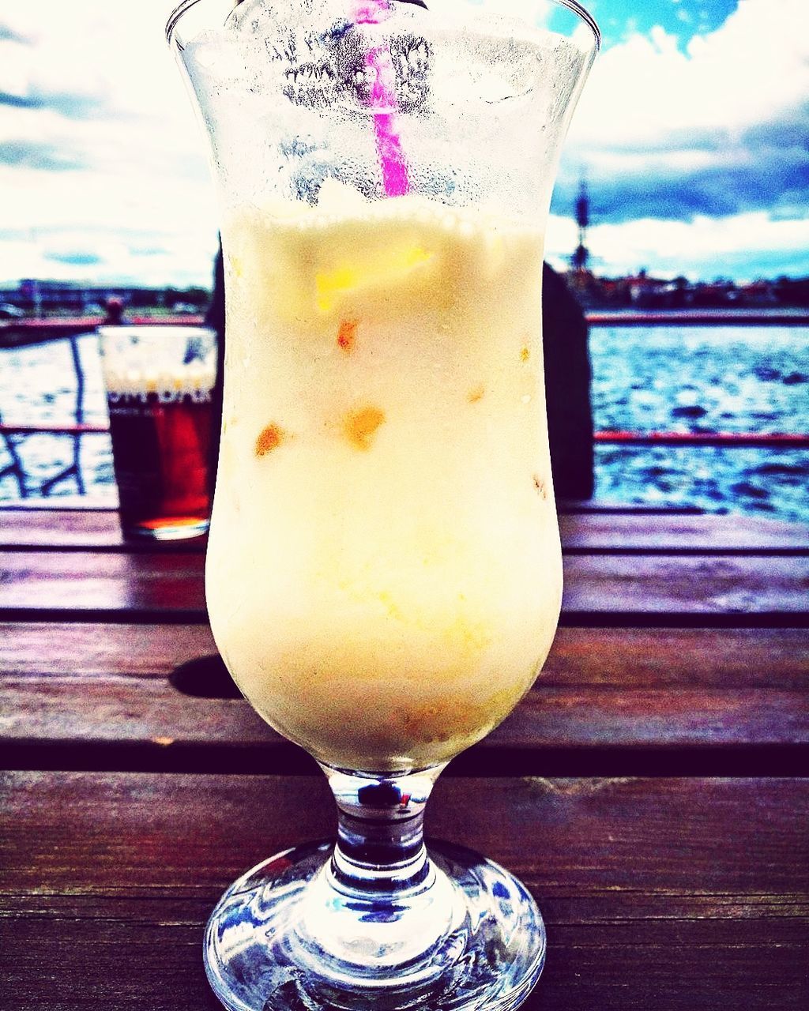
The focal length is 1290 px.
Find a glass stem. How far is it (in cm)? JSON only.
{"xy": [380, 834], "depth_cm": 28.1}
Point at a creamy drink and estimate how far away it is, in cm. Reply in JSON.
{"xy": [385, 476], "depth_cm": 26.8}
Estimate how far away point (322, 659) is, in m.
0.268
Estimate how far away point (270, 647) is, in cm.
27.2
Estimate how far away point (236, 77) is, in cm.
26.8
